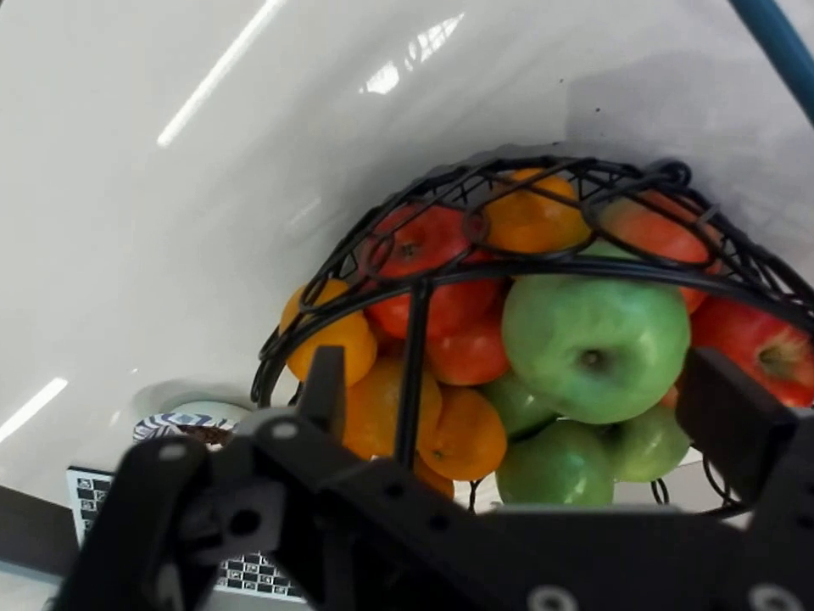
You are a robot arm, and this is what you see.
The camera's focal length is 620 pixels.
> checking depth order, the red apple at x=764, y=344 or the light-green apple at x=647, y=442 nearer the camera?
the red apple
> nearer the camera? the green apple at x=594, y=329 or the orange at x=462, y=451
the green apple
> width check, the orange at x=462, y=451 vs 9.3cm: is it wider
no
